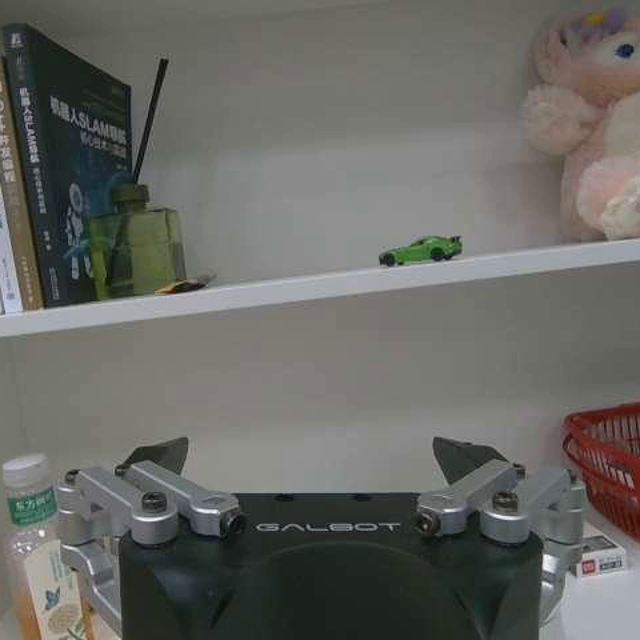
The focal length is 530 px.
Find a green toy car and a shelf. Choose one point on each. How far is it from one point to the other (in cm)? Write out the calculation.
Green toy car: at (420, 250), depth ≈ 50.9 cm
Shelf: at (256, 287), depth ≈ 44.9 cm
Offset across the image ≈ 16.1 cm
Depth offset = 50.9 - 44.9 = 6.0 cm
Distance = √(offset across the image² + depth offset²) = √(16.1² + 6.0²) = 17.2 cm
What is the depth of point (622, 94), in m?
0.572
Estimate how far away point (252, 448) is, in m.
0.711
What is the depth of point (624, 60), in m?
0.568
